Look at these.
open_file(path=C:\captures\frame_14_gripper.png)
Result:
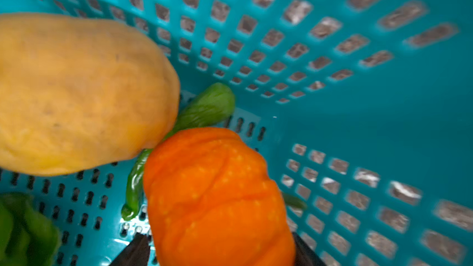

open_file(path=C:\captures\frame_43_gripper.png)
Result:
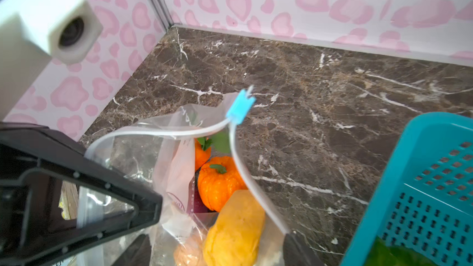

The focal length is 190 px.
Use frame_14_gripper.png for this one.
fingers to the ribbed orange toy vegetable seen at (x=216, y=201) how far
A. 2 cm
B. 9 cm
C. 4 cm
C
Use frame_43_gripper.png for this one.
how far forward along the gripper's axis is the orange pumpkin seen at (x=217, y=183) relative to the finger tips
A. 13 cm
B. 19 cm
A
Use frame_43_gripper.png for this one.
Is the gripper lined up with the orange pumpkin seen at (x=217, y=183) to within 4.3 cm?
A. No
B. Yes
A
